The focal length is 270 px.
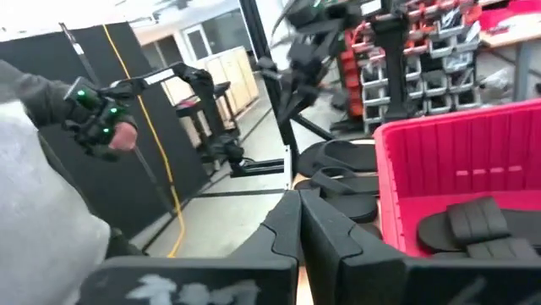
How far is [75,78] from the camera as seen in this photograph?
2133 mm

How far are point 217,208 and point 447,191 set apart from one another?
92.44 inches

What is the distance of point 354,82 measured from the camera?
9.499ft

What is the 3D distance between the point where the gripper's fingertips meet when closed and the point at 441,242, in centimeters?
53.4

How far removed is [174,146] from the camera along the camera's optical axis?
293.7 cm

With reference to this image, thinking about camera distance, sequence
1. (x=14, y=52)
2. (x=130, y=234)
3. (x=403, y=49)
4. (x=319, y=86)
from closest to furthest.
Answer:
(x=319, y=86) → (x=403, y=49) → (x=14, y=52) → (x=130, y=234)

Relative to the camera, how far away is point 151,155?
8.935 ft

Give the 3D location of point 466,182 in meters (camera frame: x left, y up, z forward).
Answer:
(-0.432, -0.061, 0.604)

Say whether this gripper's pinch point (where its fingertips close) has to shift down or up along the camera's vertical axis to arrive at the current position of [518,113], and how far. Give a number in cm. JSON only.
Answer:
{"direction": "up", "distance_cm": 9.9}

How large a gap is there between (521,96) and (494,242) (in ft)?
8.915

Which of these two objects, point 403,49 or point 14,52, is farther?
point 14,52

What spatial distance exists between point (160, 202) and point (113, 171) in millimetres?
575

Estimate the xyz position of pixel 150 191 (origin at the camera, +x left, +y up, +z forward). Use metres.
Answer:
(1.208, -0.366, 2.725)

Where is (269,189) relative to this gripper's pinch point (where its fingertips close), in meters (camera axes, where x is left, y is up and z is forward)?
(0.037, -0.322, 2.632)

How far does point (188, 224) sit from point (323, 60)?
2.475 meters

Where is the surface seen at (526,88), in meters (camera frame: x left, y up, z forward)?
(-2.180, 0.570, 2.330)

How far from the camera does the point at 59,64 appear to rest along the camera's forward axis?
204.7 cm

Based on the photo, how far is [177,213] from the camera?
2.888 meters

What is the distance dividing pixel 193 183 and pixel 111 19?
177.8 centimetres

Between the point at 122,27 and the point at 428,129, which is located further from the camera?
the point at 122,27

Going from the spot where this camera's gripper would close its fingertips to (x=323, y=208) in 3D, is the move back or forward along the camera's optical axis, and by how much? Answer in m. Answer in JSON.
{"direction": "back", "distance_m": 0.024}

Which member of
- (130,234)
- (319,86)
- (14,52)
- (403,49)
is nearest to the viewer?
(319,86)

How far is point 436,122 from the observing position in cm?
56.7

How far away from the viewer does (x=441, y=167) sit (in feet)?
1.971

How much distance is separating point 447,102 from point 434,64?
33.8 cm

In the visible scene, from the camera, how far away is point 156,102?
275.6 centimetres

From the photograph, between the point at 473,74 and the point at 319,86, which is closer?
the point at 319,86
